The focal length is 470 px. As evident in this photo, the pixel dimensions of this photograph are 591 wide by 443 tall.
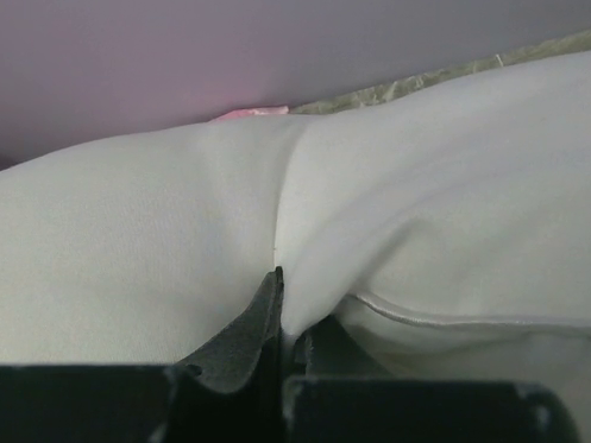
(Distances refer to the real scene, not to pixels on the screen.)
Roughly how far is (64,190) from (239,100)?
0.865 ft

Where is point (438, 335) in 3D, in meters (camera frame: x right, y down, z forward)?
(0.039, 0.031, 0.124)

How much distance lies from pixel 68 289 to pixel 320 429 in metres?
0.169

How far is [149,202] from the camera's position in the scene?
182 mm

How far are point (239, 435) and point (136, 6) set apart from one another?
1.062 ft

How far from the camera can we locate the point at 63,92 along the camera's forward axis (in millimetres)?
409

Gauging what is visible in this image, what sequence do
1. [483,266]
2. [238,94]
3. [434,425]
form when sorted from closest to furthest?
[434,425] → [483,266] → [238,94]

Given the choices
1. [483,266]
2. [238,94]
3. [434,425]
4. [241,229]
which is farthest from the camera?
[238,94]

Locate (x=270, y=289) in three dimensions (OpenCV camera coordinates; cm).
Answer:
(-0.7, 1.9, 12.9)

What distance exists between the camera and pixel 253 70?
391mm

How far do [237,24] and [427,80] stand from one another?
167mm

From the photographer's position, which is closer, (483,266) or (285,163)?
(483,266)

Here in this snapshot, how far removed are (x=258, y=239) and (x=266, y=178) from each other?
24 mm

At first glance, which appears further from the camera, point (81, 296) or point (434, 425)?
point (81, 296)

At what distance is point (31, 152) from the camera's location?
1.715 ft

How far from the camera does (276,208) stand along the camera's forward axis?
0.167 m

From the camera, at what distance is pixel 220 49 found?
0.360m

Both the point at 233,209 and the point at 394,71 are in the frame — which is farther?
the point at 394,71

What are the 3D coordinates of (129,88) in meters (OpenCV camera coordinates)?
(-0.143, -0.114, 0.407)

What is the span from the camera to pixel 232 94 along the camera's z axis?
425 millimetres

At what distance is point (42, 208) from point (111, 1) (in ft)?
0.573

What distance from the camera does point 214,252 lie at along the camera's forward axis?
0.545 feet

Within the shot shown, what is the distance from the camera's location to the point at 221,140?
188mm
